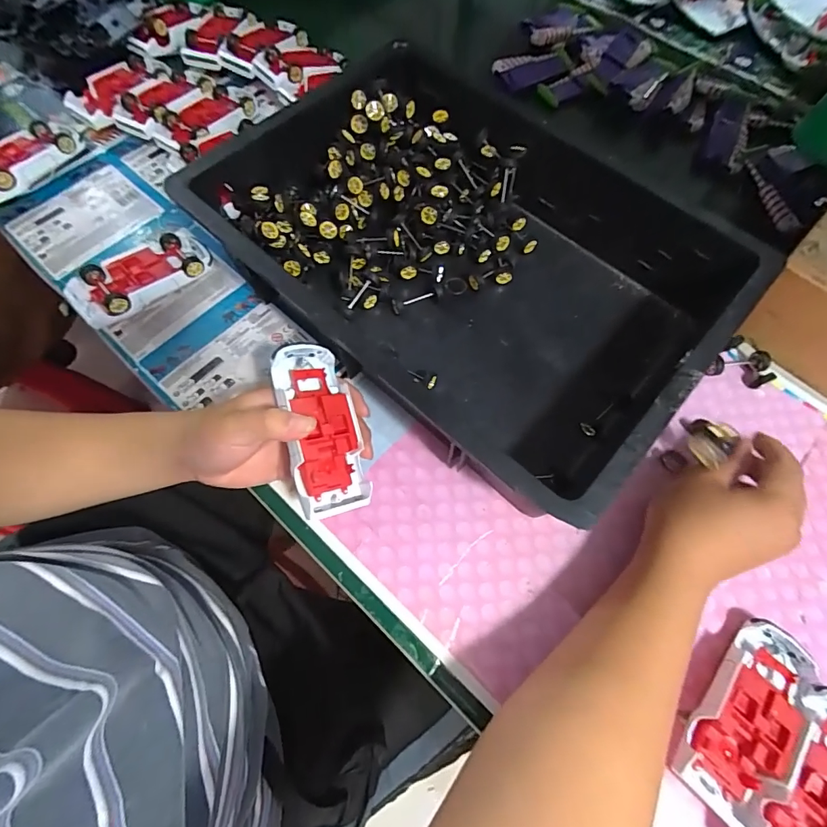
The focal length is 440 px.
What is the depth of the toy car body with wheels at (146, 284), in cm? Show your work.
Endpoints: (72, 307), (204, 246)
Actual size ~ 14.6 cm
Apparent size = sqrt((204 - 72)**2 + (307 - 246)**2) = 145 px
Distance from the camera = focal length * actual size / apparent size = 440 * 14.6 / 145 = 44.3 cm
